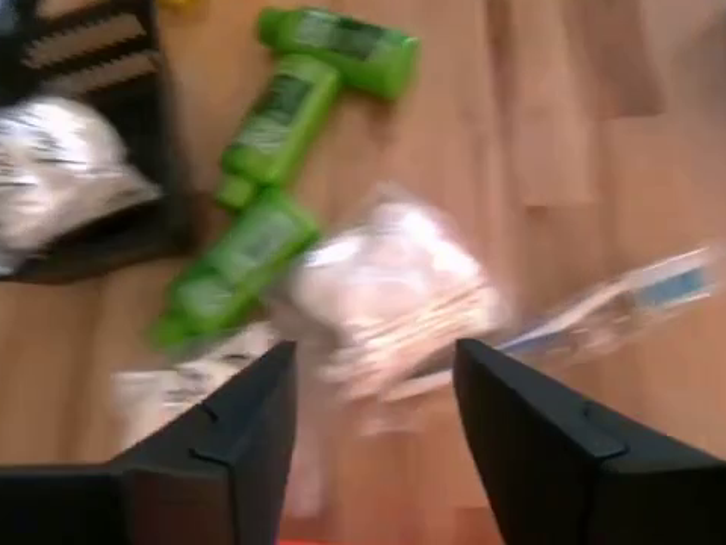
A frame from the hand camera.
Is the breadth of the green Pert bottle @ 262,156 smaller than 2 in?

yes

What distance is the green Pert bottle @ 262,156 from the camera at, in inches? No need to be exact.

10 in

